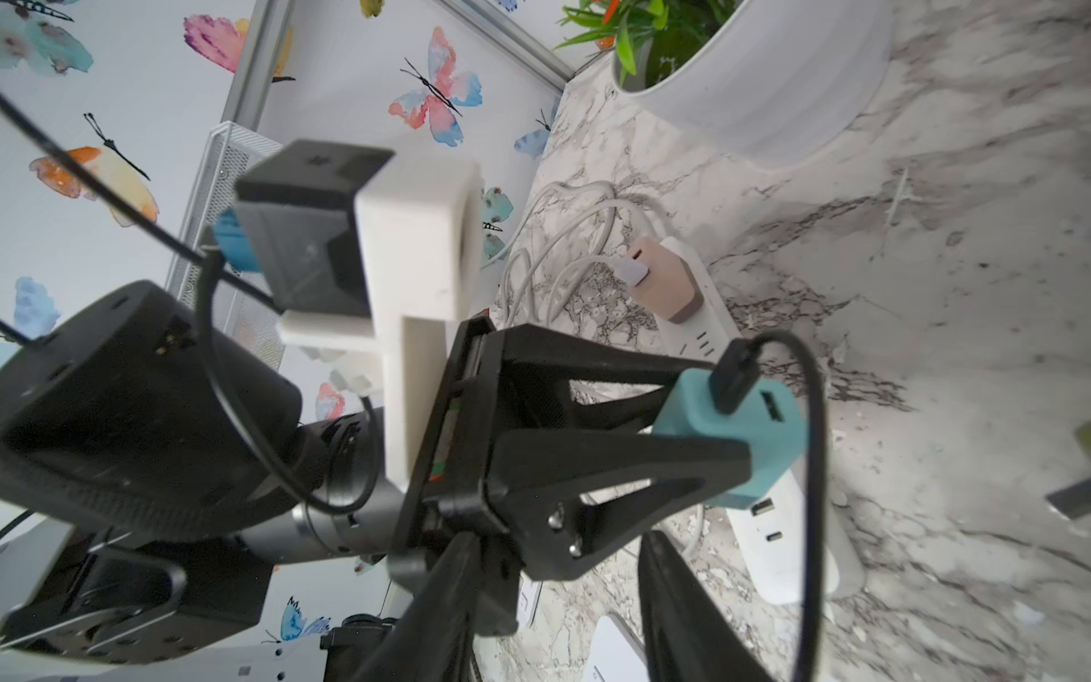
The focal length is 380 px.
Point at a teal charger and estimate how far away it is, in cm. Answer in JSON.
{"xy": [767, 422], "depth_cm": 11.2}
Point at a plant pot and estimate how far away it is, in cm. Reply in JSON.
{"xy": [782, 79], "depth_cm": 18.8}
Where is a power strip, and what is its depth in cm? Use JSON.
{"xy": [767, 527], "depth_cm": 18.5}
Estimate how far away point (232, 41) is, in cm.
49.0
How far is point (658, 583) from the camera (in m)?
0.08
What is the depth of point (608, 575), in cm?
29.2
